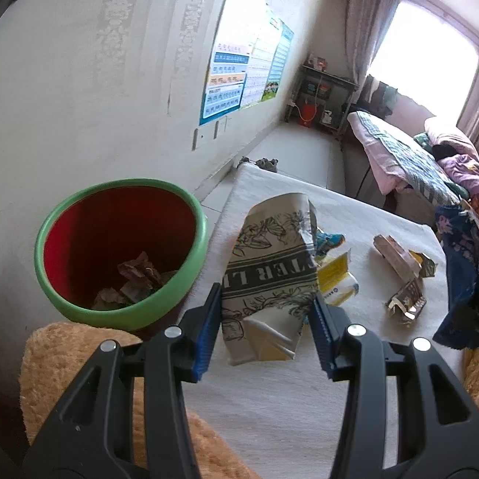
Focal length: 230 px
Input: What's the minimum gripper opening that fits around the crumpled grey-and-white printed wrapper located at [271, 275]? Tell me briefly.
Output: 2.0 inches wide.
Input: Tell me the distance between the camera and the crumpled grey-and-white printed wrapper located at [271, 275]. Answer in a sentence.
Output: The depth is 4.4 inches.
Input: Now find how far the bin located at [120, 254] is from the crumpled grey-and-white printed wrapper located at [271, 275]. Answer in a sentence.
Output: They're about 14.9 inches apart.
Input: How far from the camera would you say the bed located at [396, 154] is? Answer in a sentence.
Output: The bed located at [396, 154] sits about 33.0 inches away.
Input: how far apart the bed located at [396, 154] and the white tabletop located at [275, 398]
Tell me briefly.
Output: Just about 39.6 inches.
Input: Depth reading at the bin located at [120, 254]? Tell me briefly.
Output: Roughly 14.4 inches from the viewpoint.
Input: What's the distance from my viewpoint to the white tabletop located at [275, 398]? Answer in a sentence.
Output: The depth is 7.1 inches.
